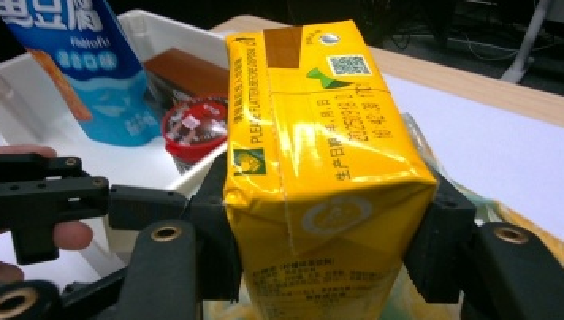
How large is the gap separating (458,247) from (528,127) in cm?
33.0

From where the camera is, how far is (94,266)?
264 millimetres

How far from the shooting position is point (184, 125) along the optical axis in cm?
25.5

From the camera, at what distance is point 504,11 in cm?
171.7

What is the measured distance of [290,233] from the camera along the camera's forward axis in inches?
2.88

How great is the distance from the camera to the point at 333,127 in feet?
0.25

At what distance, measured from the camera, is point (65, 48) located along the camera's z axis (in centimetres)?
29.6

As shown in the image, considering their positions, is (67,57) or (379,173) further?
(67,57)

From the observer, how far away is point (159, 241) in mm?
66

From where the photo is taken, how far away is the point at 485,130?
33.4cm

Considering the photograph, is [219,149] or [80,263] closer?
[219,149]

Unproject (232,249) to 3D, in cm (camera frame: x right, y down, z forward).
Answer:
(-1.1, 2.0, 7.6)

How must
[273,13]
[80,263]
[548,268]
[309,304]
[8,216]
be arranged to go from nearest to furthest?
[548,268]
[309,304]
[8,216]
[80,263]
[273,13]

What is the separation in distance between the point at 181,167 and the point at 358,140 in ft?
0.68

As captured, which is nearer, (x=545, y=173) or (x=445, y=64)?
(x=545, y=173)

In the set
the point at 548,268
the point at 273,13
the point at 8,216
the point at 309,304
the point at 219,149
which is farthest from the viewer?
the point at 273,13

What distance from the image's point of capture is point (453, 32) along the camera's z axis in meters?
1.79

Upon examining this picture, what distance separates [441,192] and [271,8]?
1.60m

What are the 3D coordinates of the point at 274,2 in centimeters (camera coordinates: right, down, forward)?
(-3.0, -69.6, 150.3)

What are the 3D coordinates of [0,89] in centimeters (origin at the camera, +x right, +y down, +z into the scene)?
(-28.5, -7.2, 34.8)

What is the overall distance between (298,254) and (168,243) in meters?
0.03

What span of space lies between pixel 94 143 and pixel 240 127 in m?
0.35

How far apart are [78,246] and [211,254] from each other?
13.2cm
